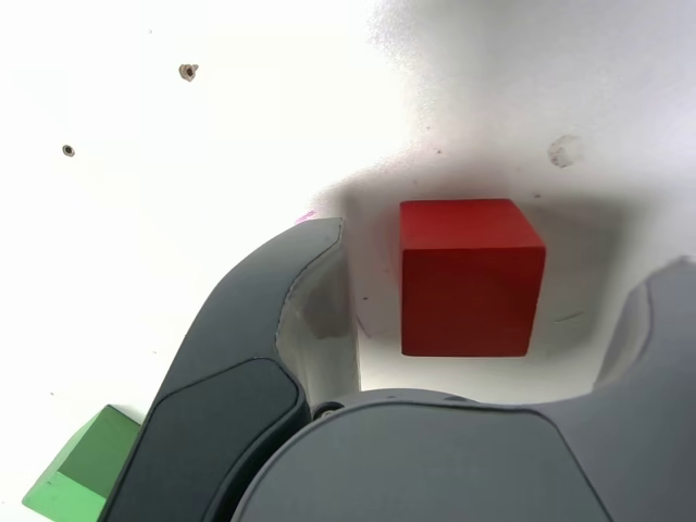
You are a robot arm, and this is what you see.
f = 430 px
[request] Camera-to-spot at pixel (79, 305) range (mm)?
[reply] 192
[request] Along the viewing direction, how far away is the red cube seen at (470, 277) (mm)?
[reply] 123
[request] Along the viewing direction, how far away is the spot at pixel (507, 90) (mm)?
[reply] 134
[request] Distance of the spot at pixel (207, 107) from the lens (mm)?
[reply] 145
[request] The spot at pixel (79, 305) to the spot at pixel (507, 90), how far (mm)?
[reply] 196
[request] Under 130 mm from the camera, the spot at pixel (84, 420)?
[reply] No.
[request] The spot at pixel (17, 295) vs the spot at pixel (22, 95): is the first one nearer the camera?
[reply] No.
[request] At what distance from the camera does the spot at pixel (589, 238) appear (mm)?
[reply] 155
